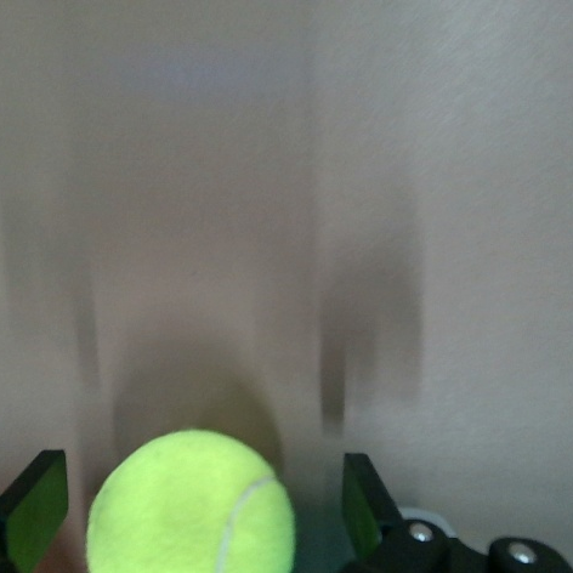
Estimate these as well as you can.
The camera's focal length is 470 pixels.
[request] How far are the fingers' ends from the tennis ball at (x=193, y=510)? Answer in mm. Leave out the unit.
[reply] 25
